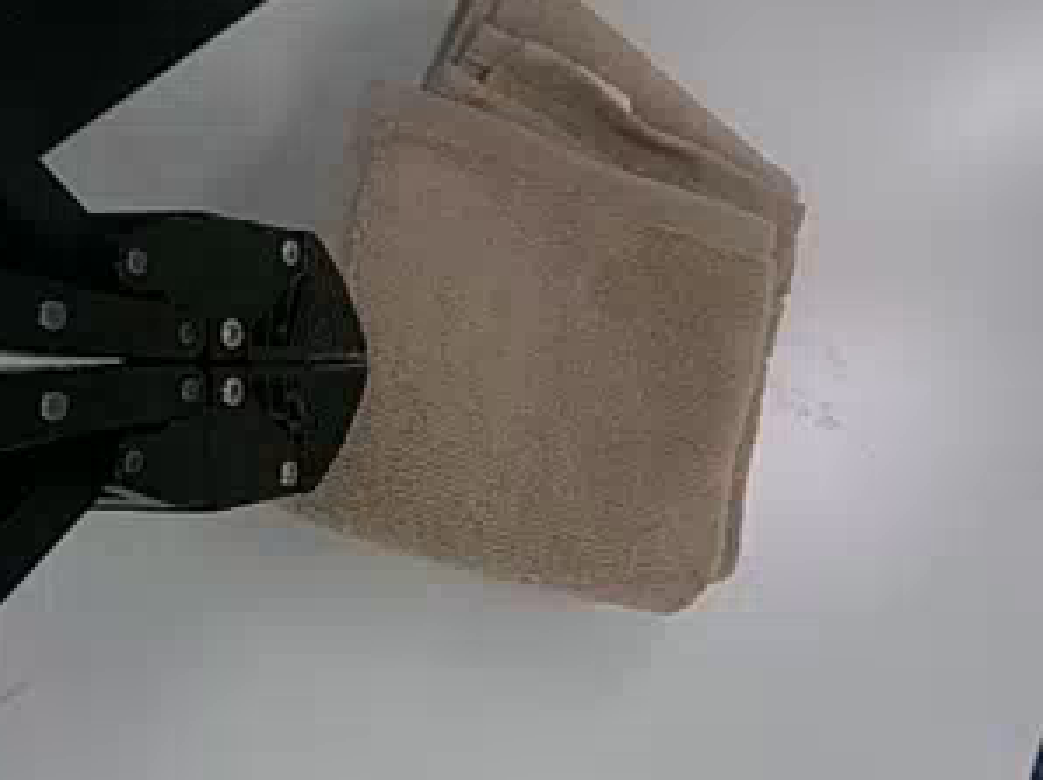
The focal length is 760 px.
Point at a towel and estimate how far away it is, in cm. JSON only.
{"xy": [568, 362], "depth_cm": 25.8}
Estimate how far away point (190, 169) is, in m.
0.240
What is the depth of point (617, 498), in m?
0.263
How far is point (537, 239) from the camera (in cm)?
25.5
